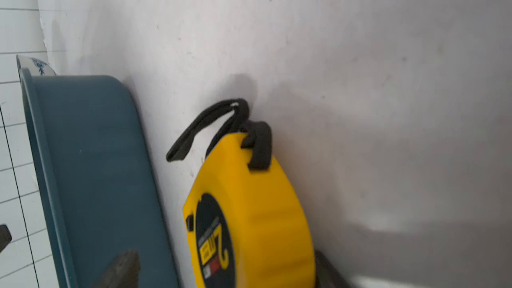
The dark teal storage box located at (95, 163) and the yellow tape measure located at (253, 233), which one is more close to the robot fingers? the yellow tape measure
